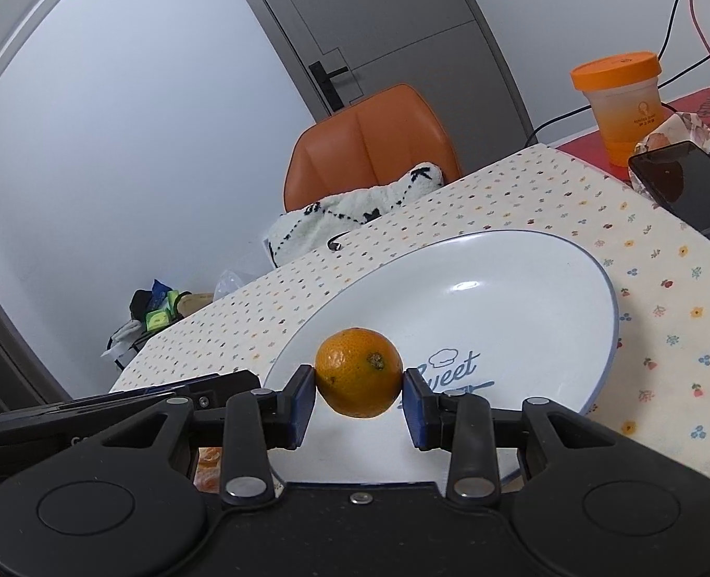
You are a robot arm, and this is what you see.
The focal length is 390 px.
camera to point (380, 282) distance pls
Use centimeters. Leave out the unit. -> 29.2
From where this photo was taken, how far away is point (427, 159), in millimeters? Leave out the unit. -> 819
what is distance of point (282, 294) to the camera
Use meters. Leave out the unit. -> 0.477
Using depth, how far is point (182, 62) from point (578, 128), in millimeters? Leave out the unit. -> 1694
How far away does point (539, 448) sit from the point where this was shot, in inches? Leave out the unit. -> 2.7
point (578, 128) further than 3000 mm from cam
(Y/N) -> N
